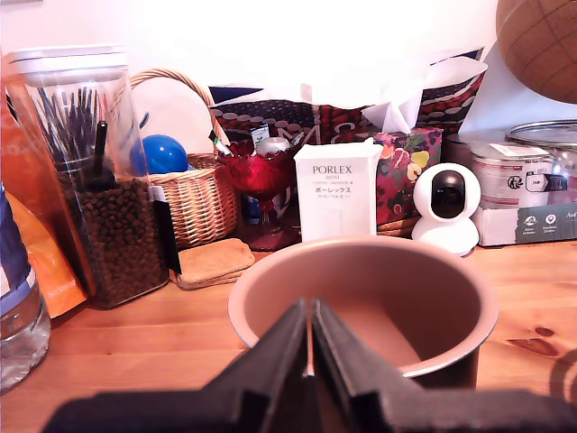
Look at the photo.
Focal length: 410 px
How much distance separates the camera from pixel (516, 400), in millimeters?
Roughly 54 mm
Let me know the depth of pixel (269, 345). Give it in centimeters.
Roughly 9.7 cm
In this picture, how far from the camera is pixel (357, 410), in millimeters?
Roughly 68 mm
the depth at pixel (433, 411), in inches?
Roughly 2.1 in
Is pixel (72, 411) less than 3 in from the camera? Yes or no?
Yes
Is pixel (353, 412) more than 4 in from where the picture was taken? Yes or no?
No
